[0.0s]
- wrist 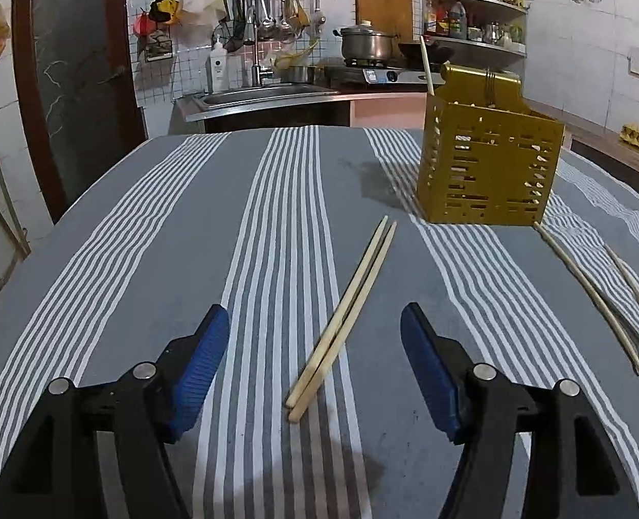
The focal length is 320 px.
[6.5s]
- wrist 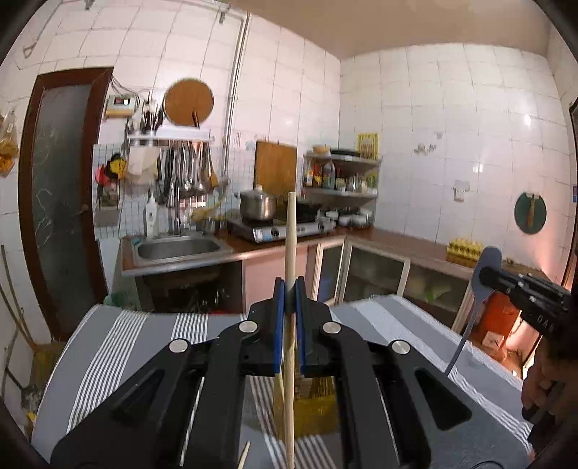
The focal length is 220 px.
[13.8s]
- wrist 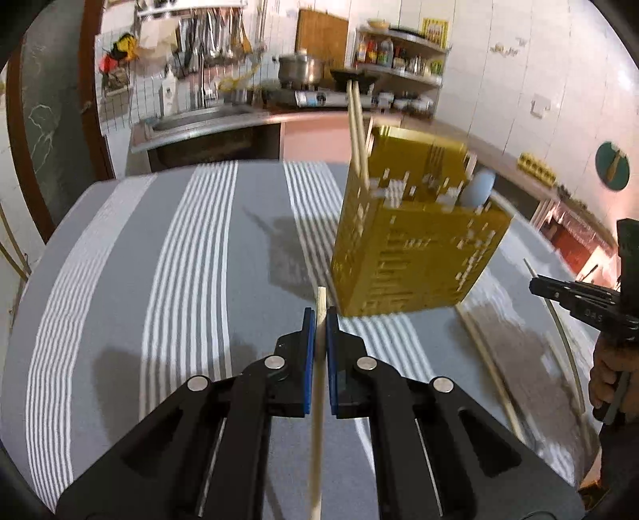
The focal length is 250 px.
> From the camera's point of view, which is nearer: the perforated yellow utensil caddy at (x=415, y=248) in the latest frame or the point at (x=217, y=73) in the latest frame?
the perforated yellow utensil caddy at (x=415, y=248) in the latest frame
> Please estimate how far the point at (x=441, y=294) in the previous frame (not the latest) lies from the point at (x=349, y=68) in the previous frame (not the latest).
about 2496 millimeters
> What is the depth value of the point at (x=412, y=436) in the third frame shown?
about 45 millimeters
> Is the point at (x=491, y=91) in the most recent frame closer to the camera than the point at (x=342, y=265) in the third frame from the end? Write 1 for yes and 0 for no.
0
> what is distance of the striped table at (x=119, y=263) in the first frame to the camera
about 253 millimeters
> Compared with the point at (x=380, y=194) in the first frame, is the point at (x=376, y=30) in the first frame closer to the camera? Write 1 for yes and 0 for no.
0
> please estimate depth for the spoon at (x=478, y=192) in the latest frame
about 213 millimeters
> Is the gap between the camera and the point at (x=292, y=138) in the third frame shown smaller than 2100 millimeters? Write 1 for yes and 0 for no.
1
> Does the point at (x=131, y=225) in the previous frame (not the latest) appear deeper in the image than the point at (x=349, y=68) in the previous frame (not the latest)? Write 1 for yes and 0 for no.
0
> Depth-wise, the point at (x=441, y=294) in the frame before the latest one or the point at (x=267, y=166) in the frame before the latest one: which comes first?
the point at (x=441, y=294) in the frame before the latest one
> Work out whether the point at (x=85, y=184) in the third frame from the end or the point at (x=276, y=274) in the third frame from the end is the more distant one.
the point at (x=85, y=184) in the third frame from the end
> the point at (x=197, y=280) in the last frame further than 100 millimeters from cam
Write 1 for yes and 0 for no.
1
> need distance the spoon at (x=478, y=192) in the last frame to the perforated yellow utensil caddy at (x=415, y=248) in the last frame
about 112 millimeters
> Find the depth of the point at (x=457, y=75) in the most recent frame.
about 1327 millimeters
